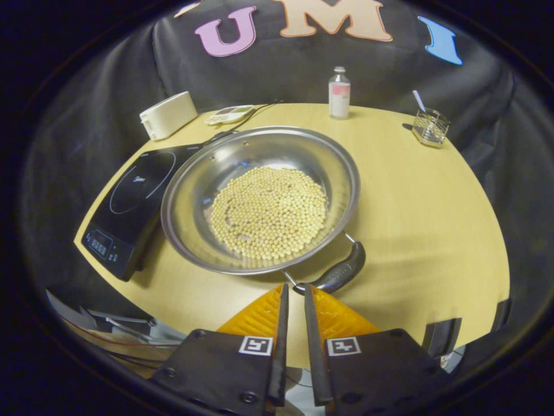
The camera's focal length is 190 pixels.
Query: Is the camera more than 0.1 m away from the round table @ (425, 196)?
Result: yes
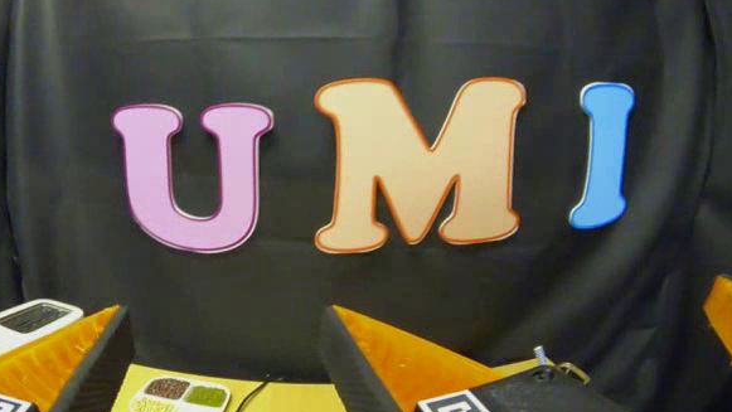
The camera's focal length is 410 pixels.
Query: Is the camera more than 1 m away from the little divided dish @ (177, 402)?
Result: no
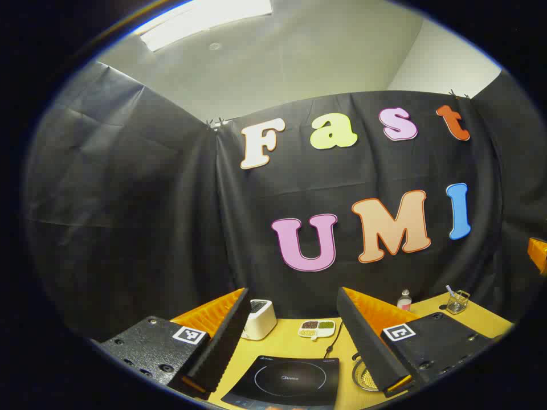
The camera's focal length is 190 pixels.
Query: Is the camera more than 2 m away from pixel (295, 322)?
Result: no
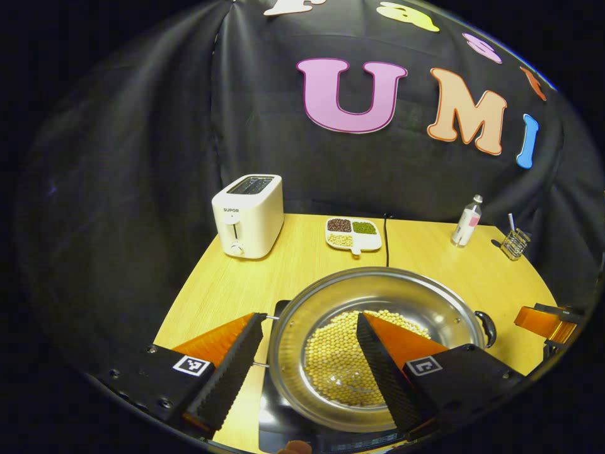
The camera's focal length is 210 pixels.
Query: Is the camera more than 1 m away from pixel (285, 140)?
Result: no
